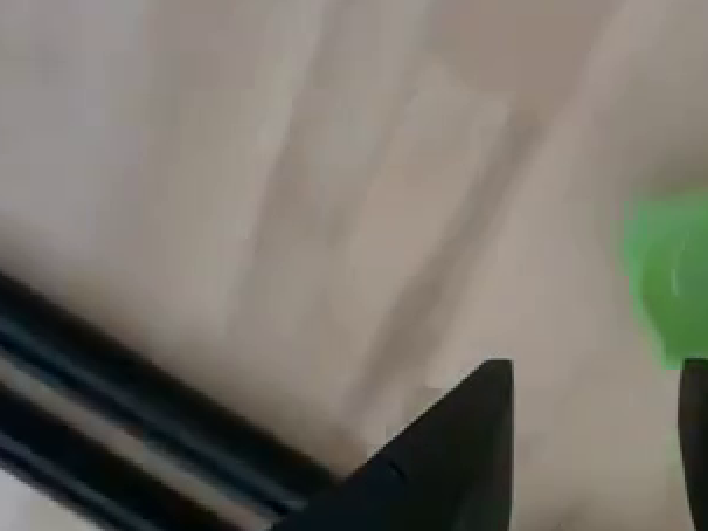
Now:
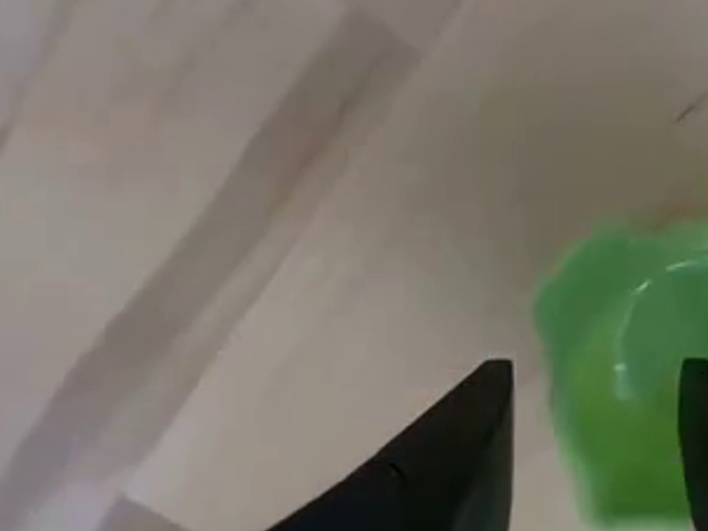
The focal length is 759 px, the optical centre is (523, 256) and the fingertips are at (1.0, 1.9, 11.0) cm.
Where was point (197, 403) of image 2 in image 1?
[456, 327]
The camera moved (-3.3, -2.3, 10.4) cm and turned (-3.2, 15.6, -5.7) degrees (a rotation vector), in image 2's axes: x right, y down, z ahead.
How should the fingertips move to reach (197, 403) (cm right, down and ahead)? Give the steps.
Match in image 1: (456, 327)
Lens distortion: small
Corrected for the turn = (456, 327) rotated by (3.2, -15.6, 5.7) degrees = (233, 269)
Disparity in y = 269 - 403 = -134 px
Pixels from centre = 269 - 256 = 13 px
Depth = (focal length * move down - pixels from centre * move ahead) / disparity = (759 * (-2.3) - 13 * 10.4) / (-134) = (-1745.7 - 135.2) / (-134) = -1880.9 / (-134) = 14.0 cm
Right of the camera = (x - centre x) * depth / focal length = (197 - 523) * 14.0 / 759 = -6.0 cm
Down from the camera = (y - centre y) * depth / focal length = (403 - 256) * 14.0 / 759 = 2.7 cm
Offset = (right, down, depth) - fingertips = (-6.0, 2.7, 14.0) - (1.0, 1.9, 11.0) = (-7.0, 0.8, 3.0) cm
Between the fingers? no
